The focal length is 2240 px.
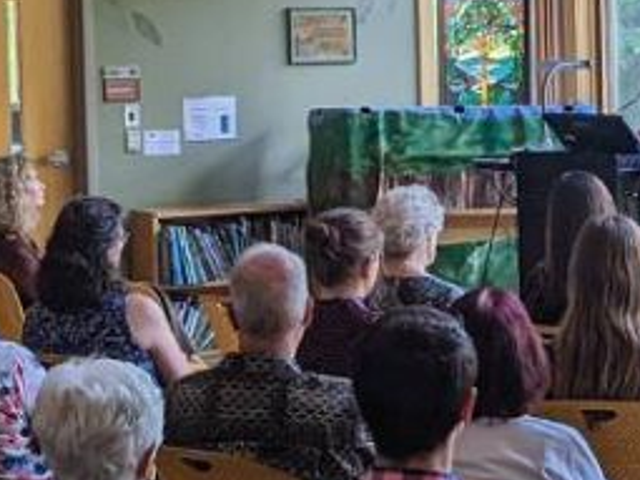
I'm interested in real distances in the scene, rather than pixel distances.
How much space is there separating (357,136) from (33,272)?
4.05 meters

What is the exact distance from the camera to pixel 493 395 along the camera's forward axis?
4108 mm

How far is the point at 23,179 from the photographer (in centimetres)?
700

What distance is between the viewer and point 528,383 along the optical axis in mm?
4142

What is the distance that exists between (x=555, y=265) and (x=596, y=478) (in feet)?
10.0

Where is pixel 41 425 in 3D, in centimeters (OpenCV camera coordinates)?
(-44, 30, 362)

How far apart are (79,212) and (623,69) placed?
21.3 ft

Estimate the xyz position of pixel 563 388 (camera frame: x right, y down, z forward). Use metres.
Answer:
(0.55, 0.34, 5.06)

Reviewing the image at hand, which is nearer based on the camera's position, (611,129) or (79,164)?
(611,129)

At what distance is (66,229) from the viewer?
5.78 meters

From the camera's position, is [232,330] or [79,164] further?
[79,164]

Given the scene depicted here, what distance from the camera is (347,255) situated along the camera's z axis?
18.1ft

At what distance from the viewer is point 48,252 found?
5874mm

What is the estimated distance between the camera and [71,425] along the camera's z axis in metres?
3.58

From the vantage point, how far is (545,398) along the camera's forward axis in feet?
16.9

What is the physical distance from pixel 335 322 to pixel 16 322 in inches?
66.1

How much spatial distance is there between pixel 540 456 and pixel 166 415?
37.2 inches

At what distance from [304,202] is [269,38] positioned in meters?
0.83

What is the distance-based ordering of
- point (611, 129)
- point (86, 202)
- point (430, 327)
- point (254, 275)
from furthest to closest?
point (611, 129) > point (86, 202) > point (254, 275) > point (430, 327)

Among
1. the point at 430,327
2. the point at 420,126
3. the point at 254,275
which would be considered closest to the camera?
the point at 430,327

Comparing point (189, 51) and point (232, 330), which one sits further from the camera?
point (189, 51)

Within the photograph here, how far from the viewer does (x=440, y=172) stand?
10.9m

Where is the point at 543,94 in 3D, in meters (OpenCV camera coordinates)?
(1.18, -0.77, 11.81)
